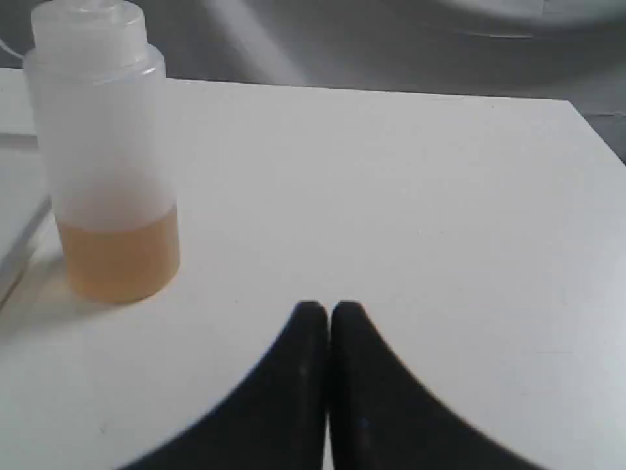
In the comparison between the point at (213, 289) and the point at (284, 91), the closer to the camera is the point at (213, 289).
